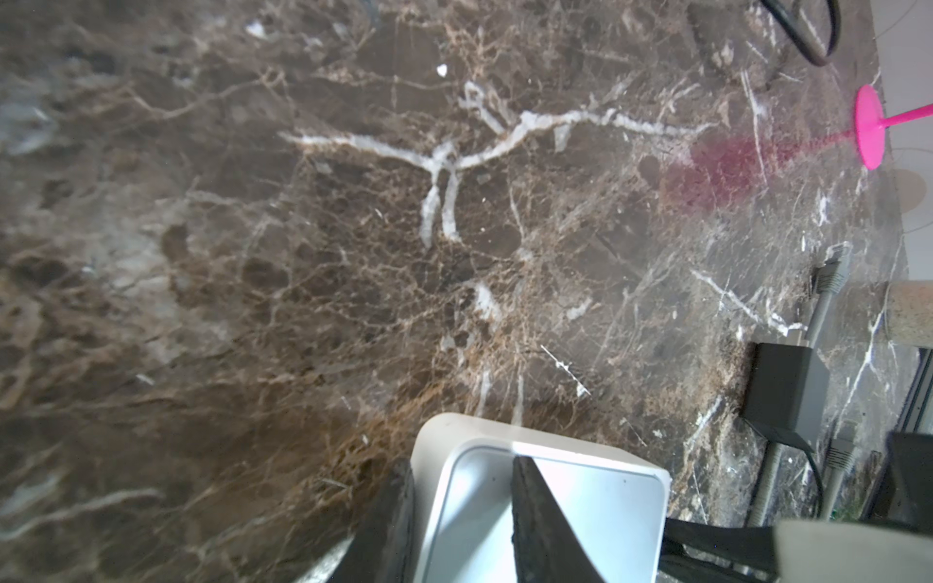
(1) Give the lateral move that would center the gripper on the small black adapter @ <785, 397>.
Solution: right: 190 mm
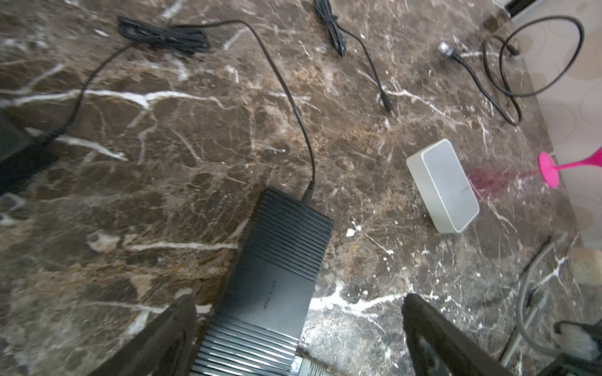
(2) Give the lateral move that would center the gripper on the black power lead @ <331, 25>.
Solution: right: 44 mm
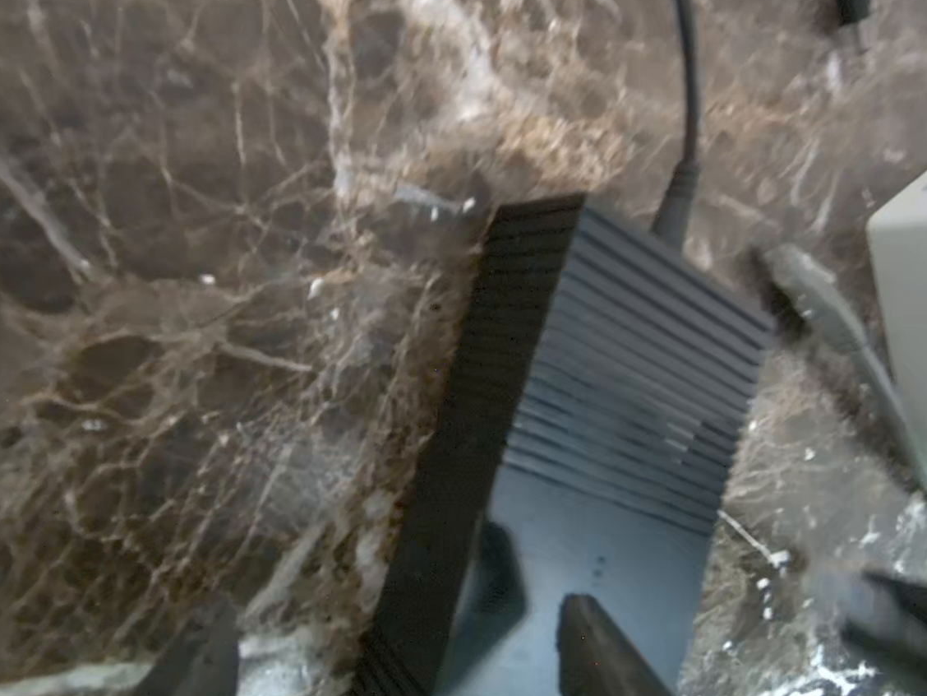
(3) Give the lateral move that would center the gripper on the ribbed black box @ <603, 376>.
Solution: right: 42 mm
